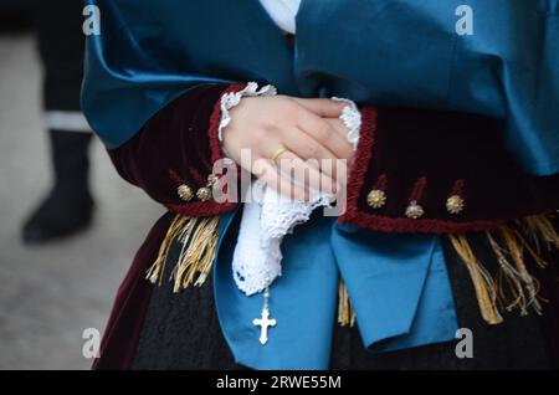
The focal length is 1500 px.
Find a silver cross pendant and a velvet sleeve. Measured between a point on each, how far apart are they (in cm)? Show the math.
Silver cross pendant: pixel (265, 321), depth ≈ 171.9 cm
Velvet sleeve: pixel (178, 153), depth ≈ 176.5 cm
Difference in the image plane ≈ 21.9 cm
Depth difference = 176.5 - 171.9 = 4.6 cm
Straight-line distance = √(difference in the image plane² + depth difference²) = √(21.9² + 4.6²) = 22.4 cm
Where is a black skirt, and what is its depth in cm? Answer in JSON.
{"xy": [210, 350], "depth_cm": 173.8}
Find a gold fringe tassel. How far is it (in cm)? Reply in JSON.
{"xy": [478, 281], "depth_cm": 170.9}
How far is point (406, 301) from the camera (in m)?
1.690
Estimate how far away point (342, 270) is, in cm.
171.5
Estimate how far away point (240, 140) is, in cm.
172.5
